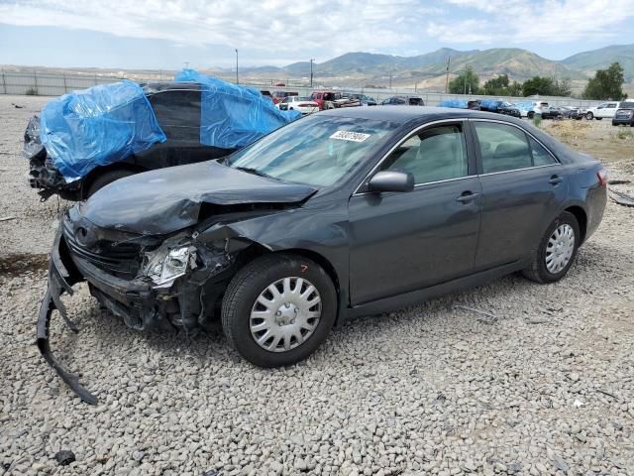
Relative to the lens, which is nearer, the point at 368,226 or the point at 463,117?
the point at 368,226

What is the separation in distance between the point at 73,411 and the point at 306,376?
1.35 m

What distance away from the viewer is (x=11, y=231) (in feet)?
20.8

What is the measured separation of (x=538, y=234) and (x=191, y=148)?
491 cm

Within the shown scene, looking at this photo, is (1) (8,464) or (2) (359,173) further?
(2) (359,173)

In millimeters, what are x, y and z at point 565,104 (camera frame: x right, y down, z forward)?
(28071, -15072, 60875)

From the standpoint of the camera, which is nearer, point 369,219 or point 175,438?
point 175,438

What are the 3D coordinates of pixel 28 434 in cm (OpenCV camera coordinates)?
(-150, 102, 279)

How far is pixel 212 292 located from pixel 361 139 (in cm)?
155

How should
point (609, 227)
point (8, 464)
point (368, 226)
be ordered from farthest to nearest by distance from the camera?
1. point (609, 227)
2. point (368, 226)
3. point (8, 464)

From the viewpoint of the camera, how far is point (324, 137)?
4137 millimetres

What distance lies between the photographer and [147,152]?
7.21m

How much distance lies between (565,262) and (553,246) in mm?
293

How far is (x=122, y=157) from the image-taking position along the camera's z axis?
6.97 meters

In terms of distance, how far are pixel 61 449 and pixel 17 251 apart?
11.6 feet

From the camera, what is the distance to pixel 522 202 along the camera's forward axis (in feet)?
14.3

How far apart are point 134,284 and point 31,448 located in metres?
0.97

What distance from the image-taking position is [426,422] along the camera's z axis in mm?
2980

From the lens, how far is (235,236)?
311 cm

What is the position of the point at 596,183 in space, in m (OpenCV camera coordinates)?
(2.62, -0.51, 5.04)

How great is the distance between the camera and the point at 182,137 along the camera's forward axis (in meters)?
7.59

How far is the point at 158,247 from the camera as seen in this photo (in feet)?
10.6

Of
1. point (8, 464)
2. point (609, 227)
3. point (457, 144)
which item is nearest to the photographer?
point (8, 464)
